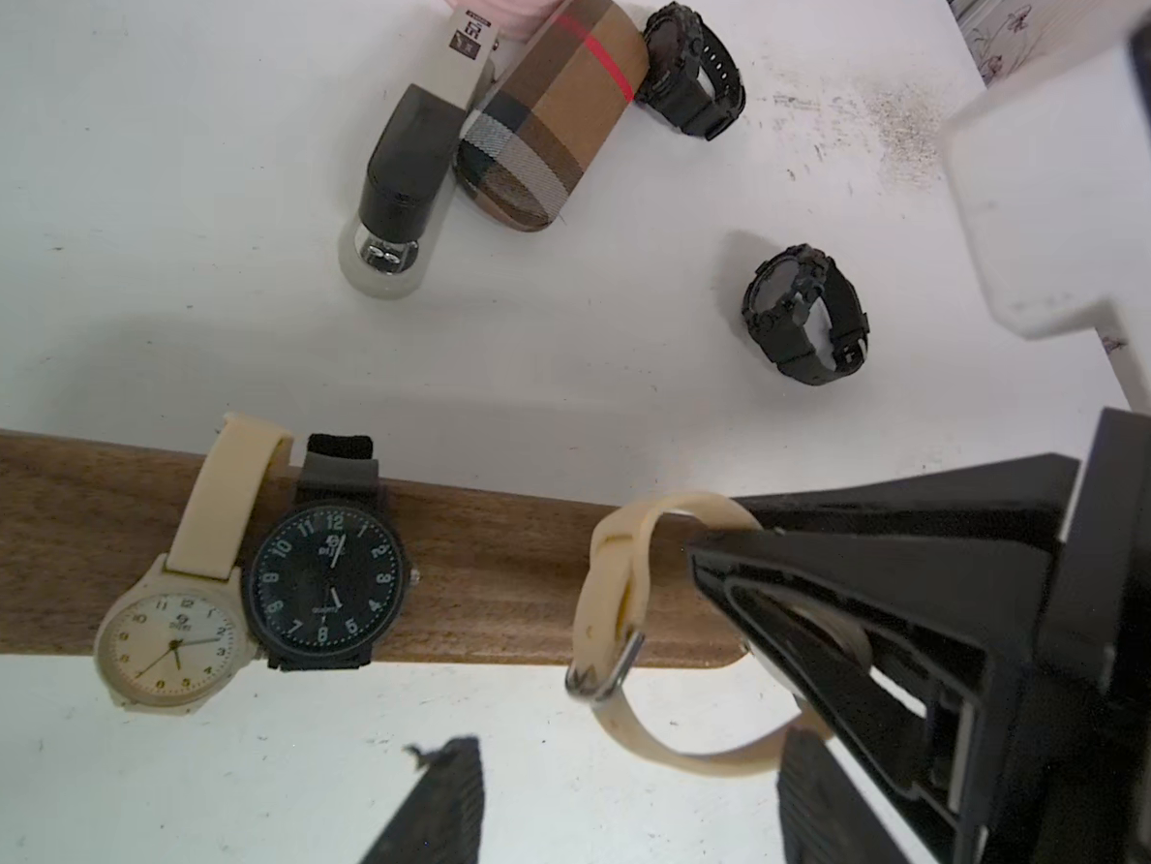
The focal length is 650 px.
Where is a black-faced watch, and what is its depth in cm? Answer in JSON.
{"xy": [328, 582], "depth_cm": 17.4}
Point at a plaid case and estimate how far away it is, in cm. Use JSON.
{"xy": [534, 138], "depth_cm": 32.3}
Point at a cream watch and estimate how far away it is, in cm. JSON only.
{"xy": [173, 642], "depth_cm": 15.9}
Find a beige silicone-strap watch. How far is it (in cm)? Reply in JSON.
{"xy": [612, 606], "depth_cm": 12.4}
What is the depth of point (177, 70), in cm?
29.5
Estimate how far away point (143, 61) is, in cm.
28.9
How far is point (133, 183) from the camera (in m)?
0.271
